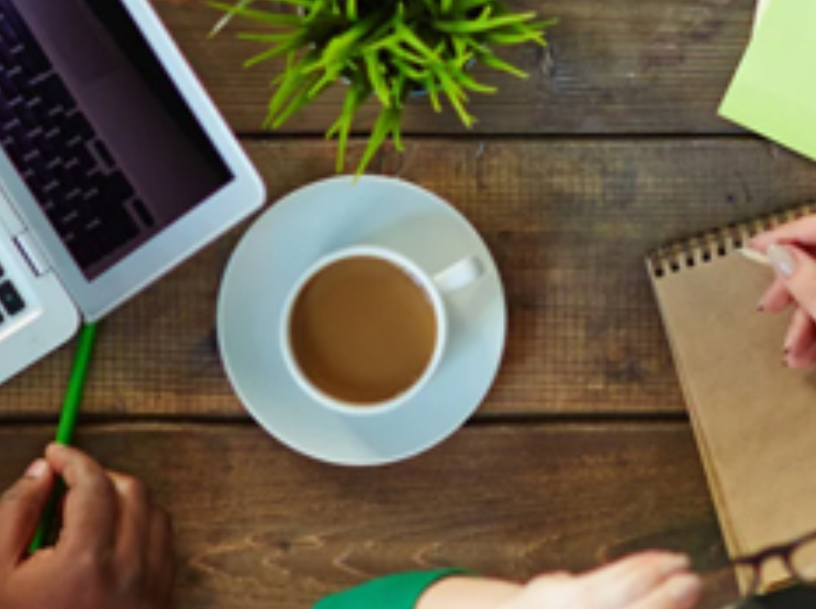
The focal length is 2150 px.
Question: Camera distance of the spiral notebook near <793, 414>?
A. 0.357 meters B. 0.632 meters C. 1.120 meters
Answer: C.

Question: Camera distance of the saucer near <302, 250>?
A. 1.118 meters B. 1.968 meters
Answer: A.

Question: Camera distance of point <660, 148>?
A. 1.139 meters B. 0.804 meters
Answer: A.

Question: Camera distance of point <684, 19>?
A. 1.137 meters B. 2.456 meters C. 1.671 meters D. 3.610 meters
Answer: A.

